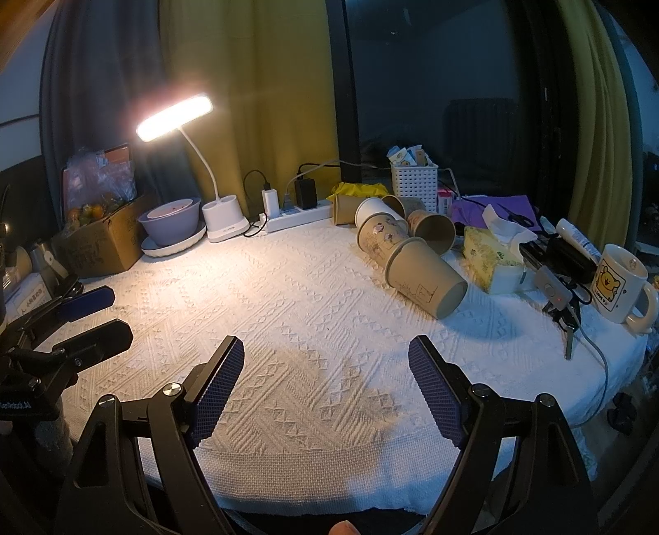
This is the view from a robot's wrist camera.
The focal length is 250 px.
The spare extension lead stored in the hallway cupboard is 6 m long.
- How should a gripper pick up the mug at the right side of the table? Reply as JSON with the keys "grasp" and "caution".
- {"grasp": "Close the jaws around the handle or across the body, keeping the mug upright", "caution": "Keep clear of the cables beside it and don't squeeze too hard"}
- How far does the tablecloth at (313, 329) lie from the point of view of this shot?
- The depth is 28.4 centimetres.
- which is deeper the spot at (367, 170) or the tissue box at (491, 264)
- Farther: the spot at (367, 170)
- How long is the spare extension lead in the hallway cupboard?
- The spare extension lead is 6 m long.
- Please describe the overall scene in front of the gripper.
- A table with a textured cloth stands by a dark window with curtains, and a lamp lights its left side. Paper cups, a basket, tissues, a mug and tangled cables sit toward the back and right, while a box and a bowl are on the left. The middle of the table is mostly clear.
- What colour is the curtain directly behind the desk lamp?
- The curtain directly behind the lamp is yellow.
